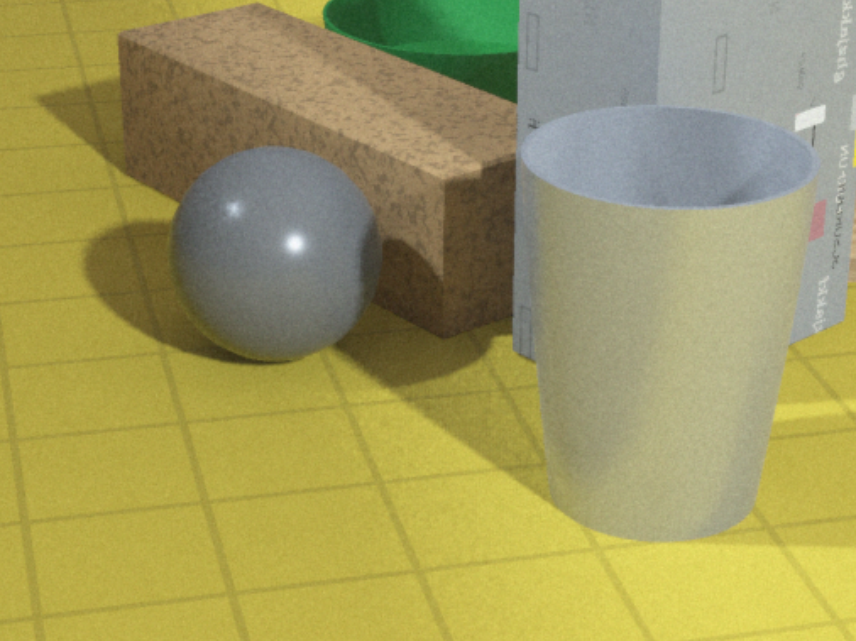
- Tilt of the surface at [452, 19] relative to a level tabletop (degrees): 68
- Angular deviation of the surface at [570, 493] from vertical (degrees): 7
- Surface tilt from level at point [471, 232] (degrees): 90
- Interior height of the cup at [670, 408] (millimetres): 62
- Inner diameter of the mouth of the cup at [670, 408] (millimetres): 48
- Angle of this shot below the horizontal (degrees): 25
